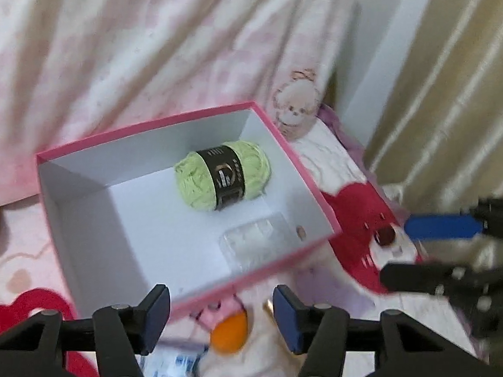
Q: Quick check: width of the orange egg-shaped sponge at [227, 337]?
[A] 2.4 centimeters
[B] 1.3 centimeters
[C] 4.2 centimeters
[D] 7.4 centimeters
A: C
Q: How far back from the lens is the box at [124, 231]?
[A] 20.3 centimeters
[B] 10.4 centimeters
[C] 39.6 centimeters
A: C
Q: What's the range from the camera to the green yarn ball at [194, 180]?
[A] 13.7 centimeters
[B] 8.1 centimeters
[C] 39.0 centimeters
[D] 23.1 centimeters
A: C
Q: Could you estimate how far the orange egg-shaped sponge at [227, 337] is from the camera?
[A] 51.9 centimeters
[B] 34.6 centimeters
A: B
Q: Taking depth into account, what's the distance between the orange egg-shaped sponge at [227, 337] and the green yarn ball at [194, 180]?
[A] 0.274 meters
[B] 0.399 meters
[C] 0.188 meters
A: C
